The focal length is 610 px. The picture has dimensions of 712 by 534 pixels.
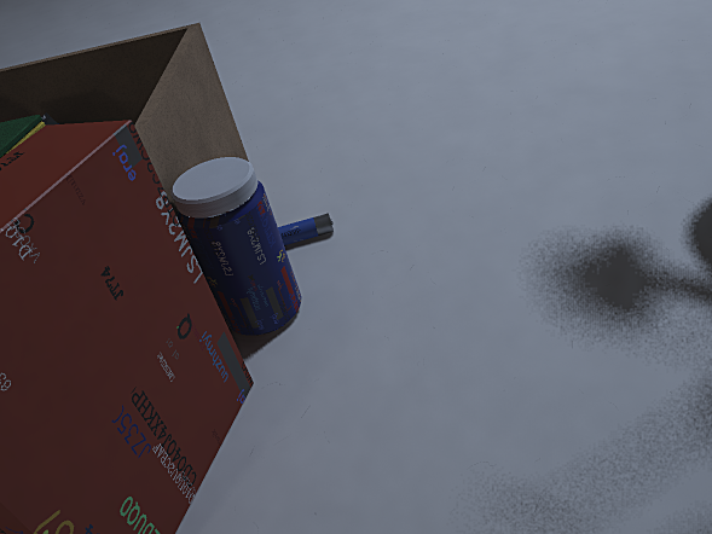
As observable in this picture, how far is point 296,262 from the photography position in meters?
0.55

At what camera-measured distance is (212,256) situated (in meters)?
0.43

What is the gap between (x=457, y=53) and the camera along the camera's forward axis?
0.86m

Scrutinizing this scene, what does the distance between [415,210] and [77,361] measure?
35.6 cm

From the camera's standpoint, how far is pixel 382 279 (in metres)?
0.51

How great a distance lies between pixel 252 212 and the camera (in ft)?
1.38

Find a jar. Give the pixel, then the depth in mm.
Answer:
(237,244), 426 mm

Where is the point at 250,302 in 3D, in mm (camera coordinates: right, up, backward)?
(-79, -26, -458)

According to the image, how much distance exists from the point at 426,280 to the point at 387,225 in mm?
91

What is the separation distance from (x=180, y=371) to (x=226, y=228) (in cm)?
10.3

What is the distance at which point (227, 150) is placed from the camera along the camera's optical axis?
627mm

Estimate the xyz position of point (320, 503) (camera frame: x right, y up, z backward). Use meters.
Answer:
(-0.021, -0.139, -0.363)

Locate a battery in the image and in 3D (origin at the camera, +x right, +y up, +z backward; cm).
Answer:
[306,228], at (-4.6, 3.6, -56.4)

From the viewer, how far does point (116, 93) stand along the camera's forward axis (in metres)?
0.64

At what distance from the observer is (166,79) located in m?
0.49
